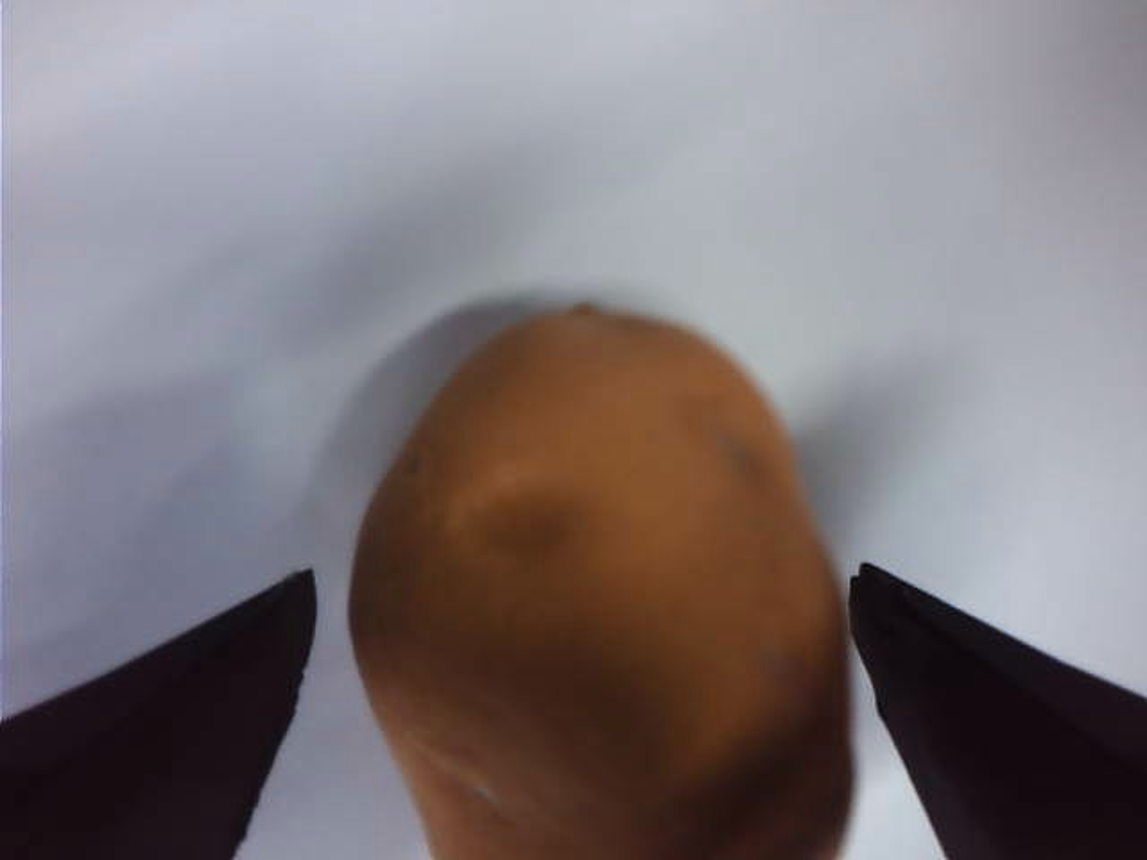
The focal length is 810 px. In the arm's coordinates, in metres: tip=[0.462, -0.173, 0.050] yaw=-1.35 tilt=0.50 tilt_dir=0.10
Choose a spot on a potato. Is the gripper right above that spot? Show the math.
Potato: pixel (601, 593)
Spot straight below the gripper: (586, 595)
Error right in the picture ≈ 0.001 m
Error up in the picture ≈ 0.001 m
Picture right, in the arm's axes = (cos(yaw), sin(yaw)) = (cos(-1.35), sin(-1.35)) = (0.219, -0.976)
Picture up, in the arm's axes = (-sin(yaw), cos(yaw)) = (0.976, 0.219)
Move = error right · picture right + error up · picture up = 0.001 · (0.219, -0.976) + 0.001 · (0.976, 0.219) = (0.001, -0.001) m
Target = tip + move = (0.462, -0.173) + (0.001, -0.001) = (0.463, -0.174) m
Length of the move = √(0.001² + (-0.001)²) = 0.001 m
Lined up (within 0.02 m)? 0.001 < 0.02, so yes
